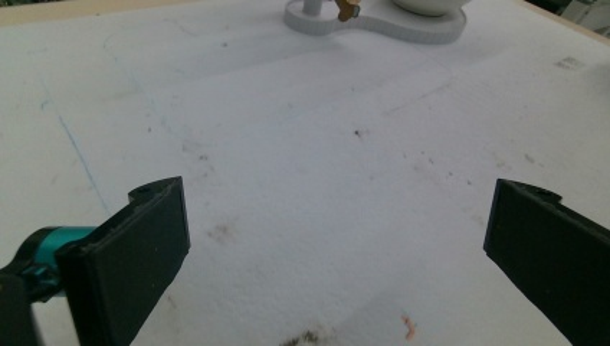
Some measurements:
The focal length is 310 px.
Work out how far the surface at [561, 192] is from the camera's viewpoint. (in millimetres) 235 mm.
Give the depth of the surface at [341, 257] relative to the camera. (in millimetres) 172 mm.
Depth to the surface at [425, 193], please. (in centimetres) 21 cm.
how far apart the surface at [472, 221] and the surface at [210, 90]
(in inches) 8 in.
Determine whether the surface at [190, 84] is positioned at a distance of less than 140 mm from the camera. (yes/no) No.
